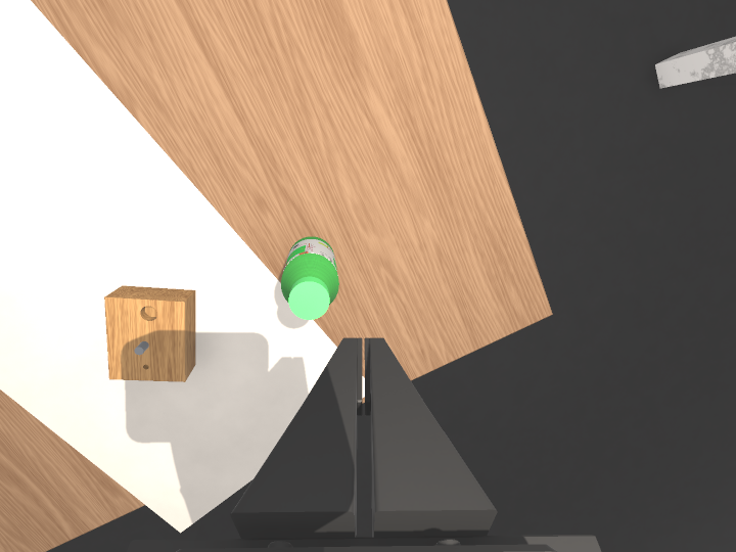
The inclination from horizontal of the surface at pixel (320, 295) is 0 deg.
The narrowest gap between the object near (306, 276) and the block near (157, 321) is 9.9 centimetres.
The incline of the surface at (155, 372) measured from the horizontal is 0 deg.
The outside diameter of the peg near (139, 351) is 0.8 centimetres.
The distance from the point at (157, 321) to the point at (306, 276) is 17.6 centimetres.
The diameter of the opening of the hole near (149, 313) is 1.5 centimetres.
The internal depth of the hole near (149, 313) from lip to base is 1.1 centimetres.
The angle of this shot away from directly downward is 17 deg.
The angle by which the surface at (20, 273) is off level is 0 deg.
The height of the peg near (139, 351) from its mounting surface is 1.3 centimetres.
